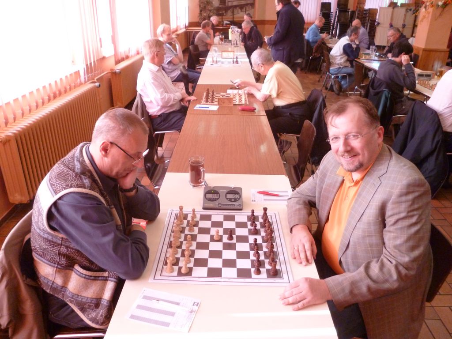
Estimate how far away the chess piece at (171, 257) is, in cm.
141.4
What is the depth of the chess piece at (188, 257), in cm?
142.1
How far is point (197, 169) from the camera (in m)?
1.945
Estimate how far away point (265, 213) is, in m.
1.700
